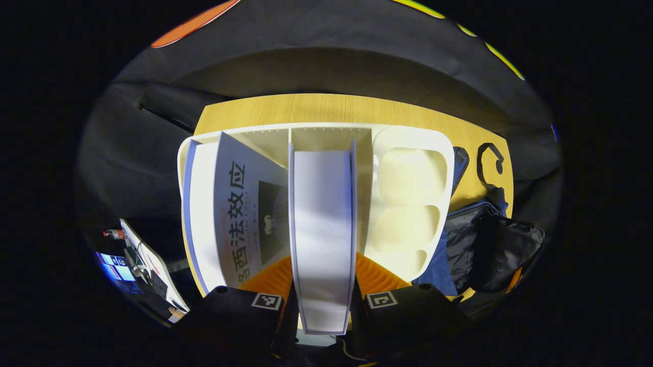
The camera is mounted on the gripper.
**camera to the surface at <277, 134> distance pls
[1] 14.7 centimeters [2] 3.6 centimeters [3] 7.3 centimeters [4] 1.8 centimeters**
1

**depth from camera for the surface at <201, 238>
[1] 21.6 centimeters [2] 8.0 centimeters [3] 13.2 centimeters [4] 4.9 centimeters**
2

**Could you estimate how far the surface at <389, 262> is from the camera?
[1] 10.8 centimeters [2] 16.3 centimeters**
2

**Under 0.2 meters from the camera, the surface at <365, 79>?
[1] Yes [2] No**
2

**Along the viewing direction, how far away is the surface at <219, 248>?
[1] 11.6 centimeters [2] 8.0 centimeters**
2

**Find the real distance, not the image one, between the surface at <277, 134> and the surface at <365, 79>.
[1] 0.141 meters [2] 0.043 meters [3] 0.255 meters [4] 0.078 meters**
3

